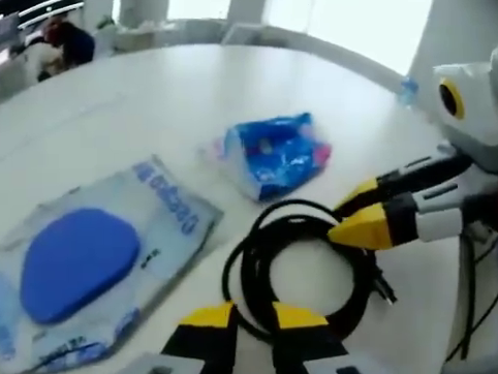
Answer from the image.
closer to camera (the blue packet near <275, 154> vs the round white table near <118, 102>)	the blue packet
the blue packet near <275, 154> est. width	3.0 in
